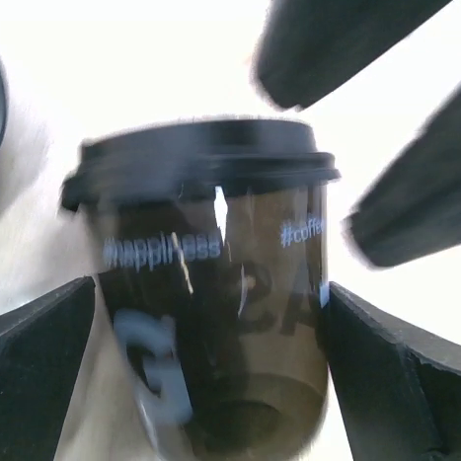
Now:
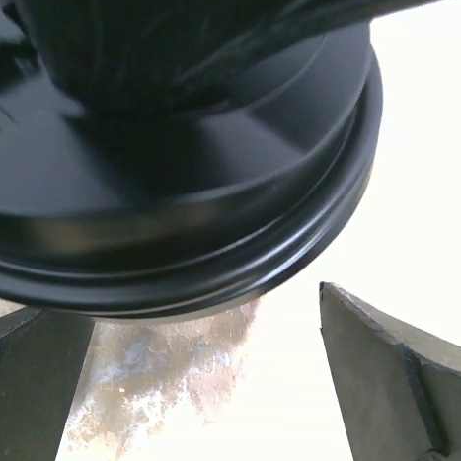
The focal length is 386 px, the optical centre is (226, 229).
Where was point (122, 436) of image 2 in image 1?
out of view
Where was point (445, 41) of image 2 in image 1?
[364, 155]
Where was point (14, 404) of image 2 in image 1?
on the gripper
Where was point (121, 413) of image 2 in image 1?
out of view
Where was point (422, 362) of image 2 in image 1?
on the gripper
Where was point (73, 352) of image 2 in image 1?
on the gripper
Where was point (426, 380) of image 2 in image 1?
on the gripper
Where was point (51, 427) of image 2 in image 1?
on the gripper
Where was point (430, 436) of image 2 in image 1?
on the gripper
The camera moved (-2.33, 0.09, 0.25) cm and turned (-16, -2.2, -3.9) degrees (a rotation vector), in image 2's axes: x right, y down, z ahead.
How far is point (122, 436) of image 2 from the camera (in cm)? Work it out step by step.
In image 1: out of view, so can't triangulate
Depth ≈ 15.4 cm
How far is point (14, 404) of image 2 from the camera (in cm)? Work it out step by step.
In image 1: it moves with the camera, so can't triangulate
Depth ≈ 9.1 cm
